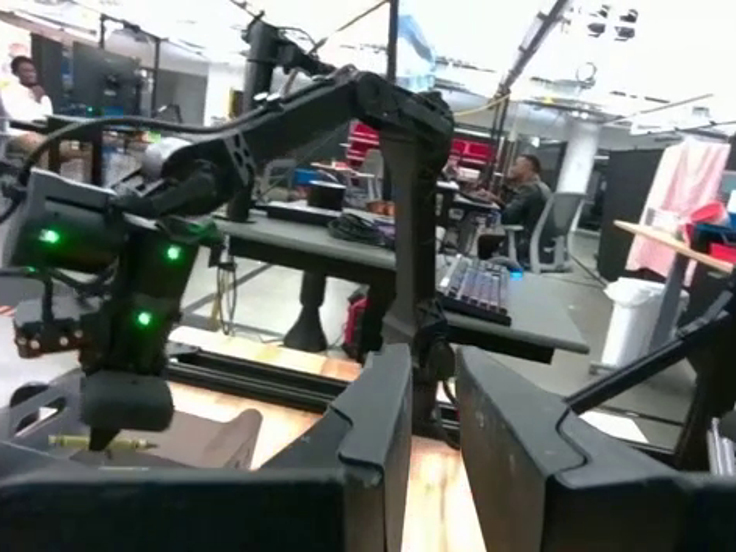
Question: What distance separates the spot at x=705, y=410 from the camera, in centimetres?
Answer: 59.2 centimetres

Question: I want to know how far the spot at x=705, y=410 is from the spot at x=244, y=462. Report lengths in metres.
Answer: 0.540 metres

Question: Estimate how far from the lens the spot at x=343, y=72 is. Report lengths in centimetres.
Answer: 47.9 centimetres

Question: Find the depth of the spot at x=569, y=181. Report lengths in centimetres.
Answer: 473.7 centimetres

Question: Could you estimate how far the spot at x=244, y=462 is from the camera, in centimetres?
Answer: 47.6 centimetres

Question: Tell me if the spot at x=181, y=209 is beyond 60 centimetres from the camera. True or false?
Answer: false

